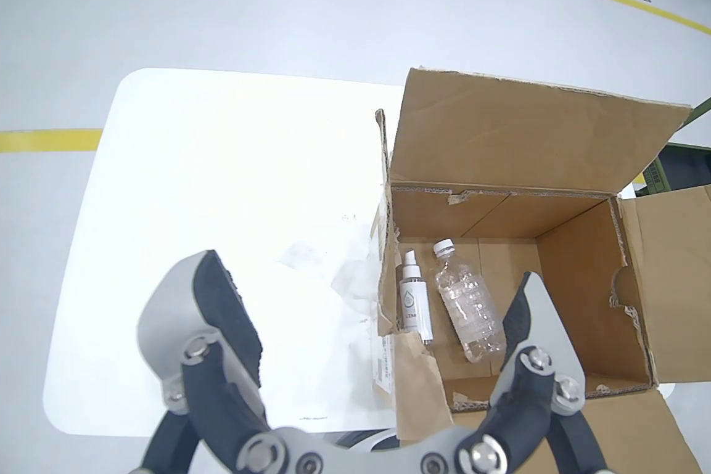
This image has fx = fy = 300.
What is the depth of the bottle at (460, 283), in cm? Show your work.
Actual size ≈ 17.4 cm
Endpoints: (442, 240), (490, 354)
Size in pixels = √((490 − 442)² + (354 − 240)²) = 124 px
Distance = focal length × actual size ÷ size in pixels = 300 × 17.4 ÷ 124 = 42.1 cm
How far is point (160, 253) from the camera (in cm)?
42.4
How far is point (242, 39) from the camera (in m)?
1.271
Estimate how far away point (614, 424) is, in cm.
27.3
